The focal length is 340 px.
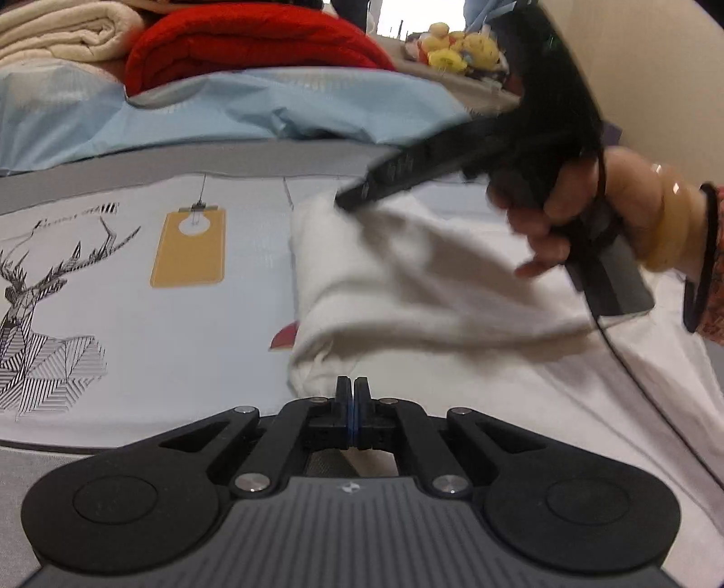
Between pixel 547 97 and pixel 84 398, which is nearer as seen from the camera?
pixel 547 97

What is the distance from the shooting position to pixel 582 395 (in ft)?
0.63

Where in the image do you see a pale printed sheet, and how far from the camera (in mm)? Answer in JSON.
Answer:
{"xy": [135, 326], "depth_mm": 185}

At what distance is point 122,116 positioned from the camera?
43.6 centimetres

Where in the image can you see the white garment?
[407, 281]

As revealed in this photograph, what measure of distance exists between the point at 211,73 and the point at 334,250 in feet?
1.73

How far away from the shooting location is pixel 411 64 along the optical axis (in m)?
1.01

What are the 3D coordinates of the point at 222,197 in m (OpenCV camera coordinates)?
(-0.137, -0.109, 0.324)

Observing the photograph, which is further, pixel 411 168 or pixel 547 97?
pixel 411 168

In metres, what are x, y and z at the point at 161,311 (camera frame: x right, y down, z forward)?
(-0.128, 0.007, 0.199)

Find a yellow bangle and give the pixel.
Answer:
(674, 225)

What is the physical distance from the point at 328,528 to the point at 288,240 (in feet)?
0.84

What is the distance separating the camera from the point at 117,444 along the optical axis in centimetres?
12.8

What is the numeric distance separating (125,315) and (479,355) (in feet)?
0.78

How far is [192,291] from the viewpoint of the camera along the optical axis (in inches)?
8.59

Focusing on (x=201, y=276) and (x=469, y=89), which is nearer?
(x=201, y=276)

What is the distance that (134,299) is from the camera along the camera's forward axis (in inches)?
7.95

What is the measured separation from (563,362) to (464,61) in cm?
138.1

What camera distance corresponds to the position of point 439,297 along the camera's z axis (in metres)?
0.22

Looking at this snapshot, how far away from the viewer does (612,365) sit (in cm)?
22.3
